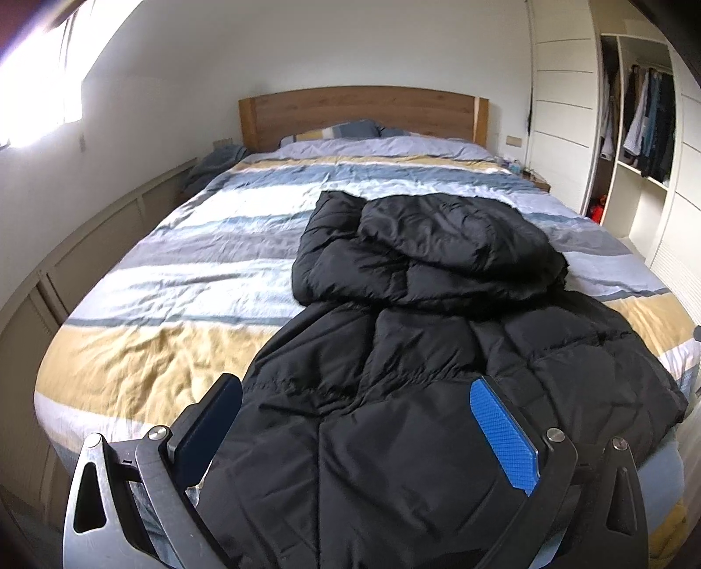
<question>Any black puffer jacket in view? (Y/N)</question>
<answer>Y</answer>
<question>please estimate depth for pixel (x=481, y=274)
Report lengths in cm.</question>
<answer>around 29.1 cm</answer>
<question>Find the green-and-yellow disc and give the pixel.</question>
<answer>not found</answer>
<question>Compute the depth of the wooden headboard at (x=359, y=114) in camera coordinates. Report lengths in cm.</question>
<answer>around 159.4 cm</answer>
